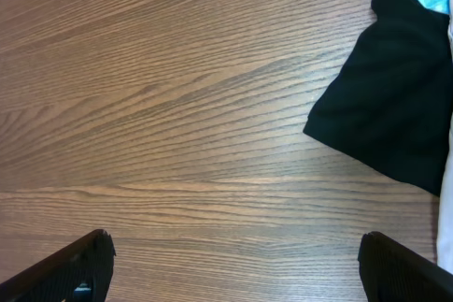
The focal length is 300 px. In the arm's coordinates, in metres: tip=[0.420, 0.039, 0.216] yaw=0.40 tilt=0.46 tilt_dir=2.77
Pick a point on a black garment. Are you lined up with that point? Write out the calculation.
Black garment: at (380, 114)
Where the gripper would land: (311, 146)
Offset right in the picture ≈ 0.061 m
Offset up in the picture ≈ 0.033 m
Picture right, in the arm's axes = (cos(yaw), sin(yaw)) = (cos(0.40), sin(0.40)) = (0.921, 0.389)
Picture up, in the arm's axes = (-sin(yaw), cos(yaw)) = (-0.389, 0.921)
Move = offset right × picture right + offset up × picture up = 0.061 × (0.921, 0.389) + 0.033 × (-0.389, 0.921) = (0.043, 0.054) m
Target = tip + move = (0.420, 0.039) + (0.043, 0.054) = (0.463, 0.093) m
Length of the move = √(0.043² + 0.054²) = 0.069 m
Lined up (within 0.02 m)? 0.069 ≥ 0.02, so no
